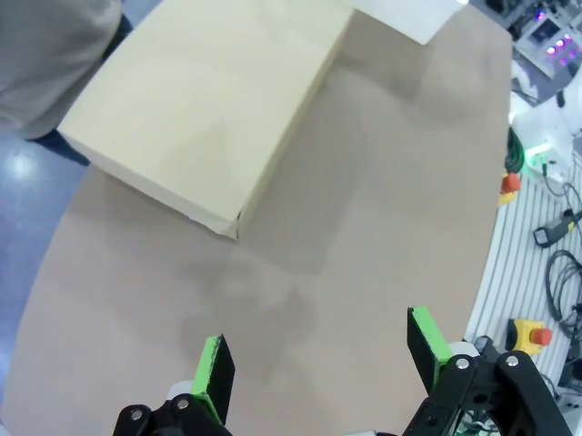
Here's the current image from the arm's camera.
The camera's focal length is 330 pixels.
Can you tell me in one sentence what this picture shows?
A robot gripper with green-padded fingers is over a tan tabletop holding a cream-coloured box, with cables and red-and-yellow buttons off to the right and part of a person at the upper left.
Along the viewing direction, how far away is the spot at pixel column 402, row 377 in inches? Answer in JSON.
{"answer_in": 16.5}
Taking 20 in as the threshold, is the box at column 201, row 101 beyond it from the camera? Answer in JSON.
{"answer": false}
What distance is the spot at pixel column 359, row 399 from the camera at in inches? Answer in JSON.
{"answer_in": 15.9}
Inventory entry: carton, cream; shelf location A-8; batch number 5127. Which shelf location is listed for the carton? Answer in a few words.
A-8
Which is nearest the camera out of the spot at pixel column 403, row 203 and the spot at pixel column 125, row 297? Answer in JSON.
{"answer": "spot at pixel column 125, row 297"}
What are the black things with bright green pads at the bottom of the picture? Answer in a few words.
Gripper fingers
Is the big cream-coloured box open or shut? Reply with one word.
Shut
